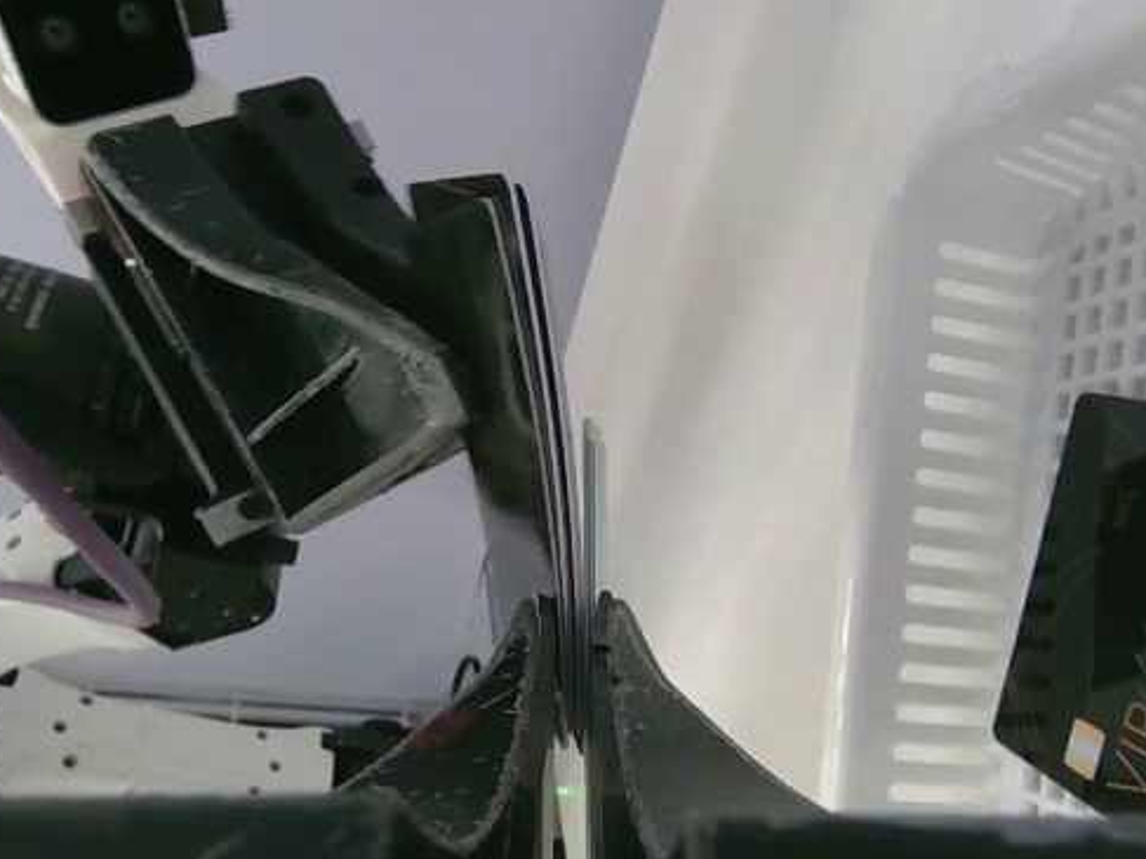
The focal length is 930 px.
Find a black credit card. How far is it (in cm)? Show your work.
Location: (1104, 690)
Opposite edges: (1088, 803), (1141, 404)
Size in pixels = √((1141 − 1088)² + (803 − 404)²) = 403 px
Real size ≈ 8.4 cm
Distance = focal length × real size / size in pixels = 930 × 8.4 / 403 = 19.4 cm
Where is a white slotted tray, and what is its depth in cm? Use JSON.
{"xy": [1125, 220], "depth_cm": 20.7}
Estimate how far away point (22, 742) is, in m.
0.473
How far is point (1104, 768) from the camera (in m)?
0.188
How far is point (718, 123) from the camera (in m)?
0.465
